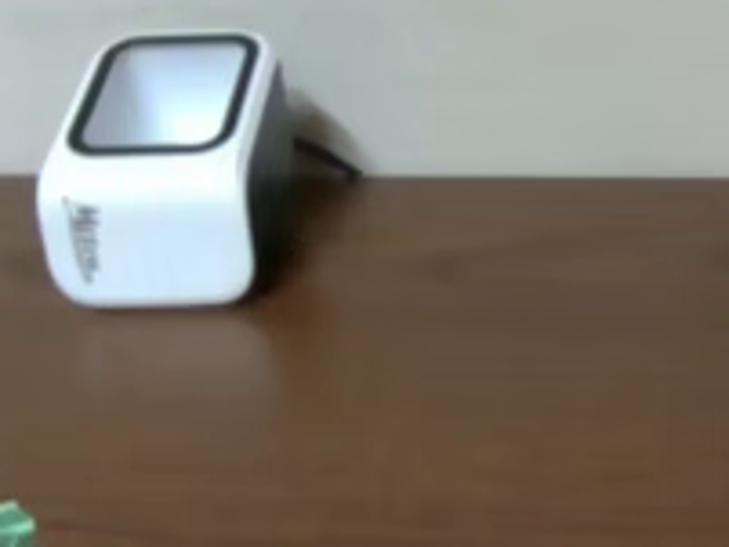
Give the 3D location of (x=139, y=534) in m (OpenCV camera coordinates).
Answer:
(-0.069, 0.084, 0.396)

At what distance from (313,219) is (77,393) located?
16.4 cm

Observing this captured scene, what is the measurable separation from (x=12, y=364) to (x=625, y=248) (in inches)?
10.25

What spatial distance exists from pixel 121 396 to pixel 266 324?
0.07 meters

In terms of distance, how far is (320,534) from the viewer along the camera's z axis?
1.253 ft

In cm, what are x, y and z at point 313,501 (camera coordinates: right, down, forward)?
(-1.5, 7.5, 39.6)

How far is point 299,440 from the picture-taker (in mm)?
431

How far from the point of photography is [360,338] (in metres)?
0.49

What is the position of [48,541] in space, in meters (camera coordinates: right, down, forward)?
(-0.097, 0.086, 0.402)

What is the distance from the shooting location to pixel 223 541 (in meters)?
0.39

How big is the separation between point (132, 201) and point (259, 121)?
6.1 cm

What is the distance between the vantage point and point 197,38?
579 mm

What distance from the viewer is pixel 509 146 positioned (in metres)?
0.62

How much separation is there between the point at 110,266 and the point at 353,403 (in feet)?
0.45

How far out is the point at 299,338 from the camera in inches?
19.54

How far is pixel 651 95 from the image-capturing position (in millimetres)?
585

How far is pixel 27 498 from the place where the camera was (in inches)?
16.73

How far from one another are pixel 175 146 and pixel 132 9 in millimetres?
148
